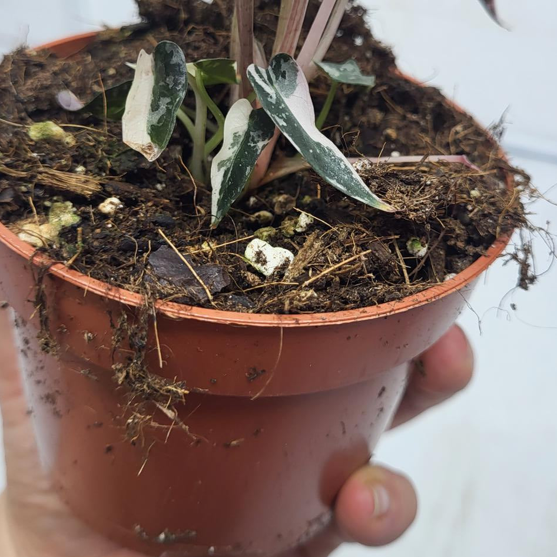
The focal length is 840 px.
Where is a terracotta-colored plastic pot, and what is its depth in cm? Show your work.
Location: (231, 406)
Endpoints: (20, 353), (378, 436)
Size in the image = sqrt((378 - 20)**2 + (436 - 353)**2) = 367 px
Actual size ~ 7.9 cm
Distance from the camera = focal length * actual size / size in the image = 840 * 7.9 / 367 = 18.1 cm
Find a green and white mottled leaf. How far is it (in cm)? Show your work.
Location: (302, 126)
Endpoints: (257, 66), (387, 211)
Size in the image = sqrt((387 - 257)**2 + (211 - 66)**2) = 195 px
Actual size ~ 3.8 cm
Distance from the camera = focal length * actual size / size in the image = 840 * 3.8 / 195 = 16.4 cm
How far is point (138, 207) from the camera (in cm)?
18.5
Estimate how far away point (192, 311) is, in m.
0.154
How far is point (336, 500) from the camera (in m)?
0.222
